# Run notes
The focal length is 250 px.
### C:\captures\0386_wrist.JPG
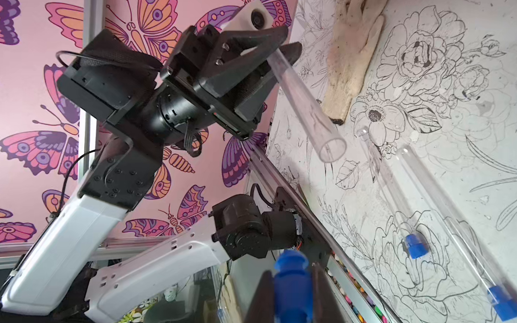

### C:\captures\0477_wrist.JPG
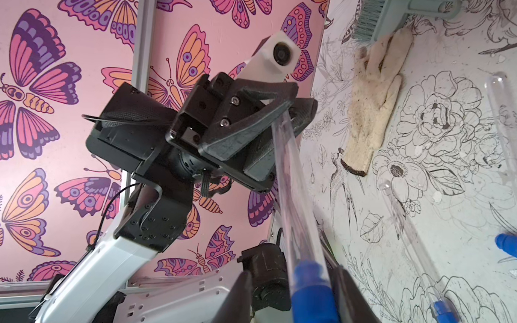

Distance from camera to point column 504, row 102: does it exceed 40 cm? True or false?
false
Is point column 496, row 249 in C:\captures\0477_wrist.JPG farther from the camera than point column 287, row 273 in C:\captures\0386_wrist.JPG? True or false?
true
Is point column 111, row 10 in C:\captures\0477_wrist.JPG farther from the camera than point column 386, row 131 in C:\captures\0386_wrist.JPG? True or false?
true
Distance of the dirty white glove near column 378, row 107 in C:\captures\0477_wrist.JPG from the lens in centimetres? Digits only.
35.1
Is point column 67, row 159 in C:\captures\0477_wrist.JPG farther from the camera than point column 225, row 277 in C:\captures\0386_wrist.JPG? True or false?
false
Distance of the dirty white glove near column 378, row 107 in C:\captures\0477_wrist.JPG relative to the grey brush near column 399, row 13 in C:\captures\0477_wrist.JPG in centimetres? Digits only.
13.0
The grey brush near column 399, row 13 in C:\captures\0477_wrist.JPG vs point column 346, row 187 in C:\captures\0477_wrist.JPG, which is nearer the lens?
grey brush near column 399, row 13 in C:\captures\0477_wrist.JPG
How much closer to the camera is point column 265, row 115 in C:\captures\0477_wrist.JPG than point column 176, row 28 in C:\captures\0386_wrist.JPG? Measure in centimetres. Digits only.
41.5
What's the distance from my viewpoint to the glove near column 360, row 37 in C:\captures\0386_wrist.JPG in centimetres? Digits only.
33.1
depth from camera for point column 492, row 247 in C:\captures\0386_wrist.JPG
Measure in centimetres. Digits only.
19.2
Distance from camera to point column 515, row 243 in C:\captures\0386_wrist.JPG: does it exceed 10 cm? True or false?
true
